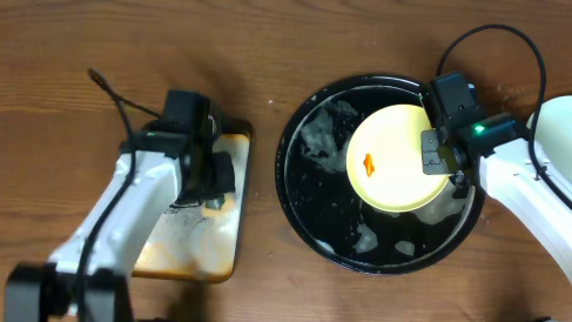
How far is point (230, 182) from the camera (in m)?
0.781
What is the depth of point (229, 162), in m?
0.787
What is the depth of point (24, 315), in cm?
42.8
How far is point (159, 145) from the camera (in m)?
0.610
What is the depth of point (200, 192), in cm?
76.5
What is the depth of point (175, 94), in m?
0.685
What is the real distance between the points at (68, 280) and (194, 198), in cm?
34.0
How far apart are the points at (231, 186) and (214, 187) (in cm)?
2.7
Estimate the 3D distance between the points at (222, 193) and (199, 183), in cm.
5.7
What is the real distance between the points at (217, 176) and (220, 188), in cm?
1.8
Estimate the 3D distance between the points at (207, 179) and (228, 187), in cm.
4.2
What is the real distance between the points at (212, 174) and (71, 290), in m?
0.325
